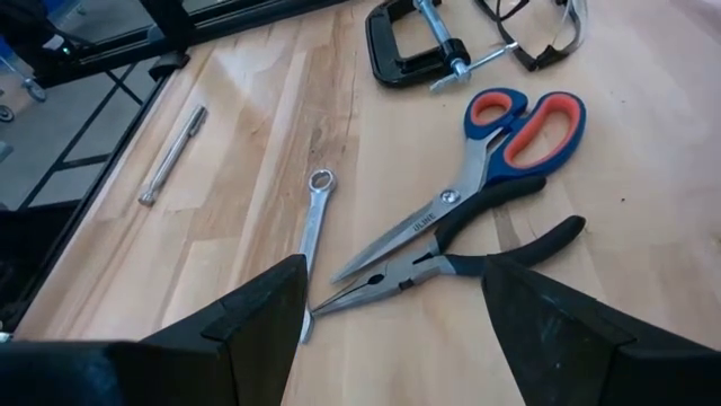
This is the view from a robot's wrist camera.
Input: If the gripper's lateral error is its position minus the black C-clamp at x=444, y=65's, with rightward positive in the camera view, is that error positive or negative?
Output: negative
Input: If the black C-clamp at x=444, y=65 rolls and bumps the silver wrench at x=321, y=182, does the silver wrench at x=321, y=182 get pushed left or right as the camera sees it?
Output: left
